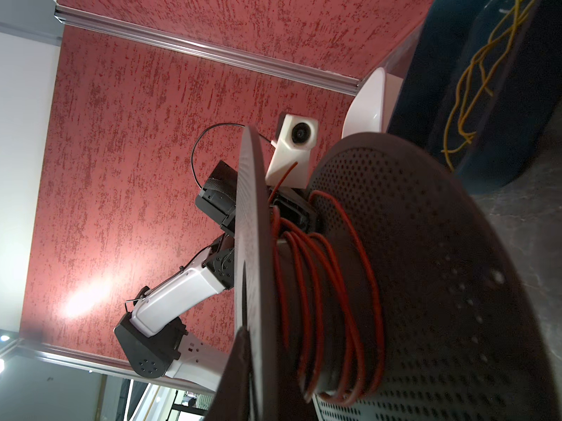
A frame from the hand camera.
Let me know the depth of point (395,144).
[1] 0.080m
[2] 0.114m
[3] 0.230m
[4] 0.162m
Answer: 2
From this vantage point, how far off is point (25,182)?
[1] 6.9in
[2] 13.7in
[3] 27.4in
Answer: 3
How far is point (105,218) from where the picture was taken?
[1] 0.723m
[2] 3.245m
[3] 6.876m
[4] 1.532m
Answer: 1
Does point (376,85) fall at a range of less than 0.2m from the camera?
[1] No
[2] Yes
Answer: 1
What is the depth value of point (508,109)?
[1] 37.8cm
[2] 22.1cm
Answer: 2
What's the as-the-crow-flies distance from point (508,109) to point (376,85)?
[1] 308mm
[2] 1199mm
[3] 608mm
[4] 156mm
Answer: 1
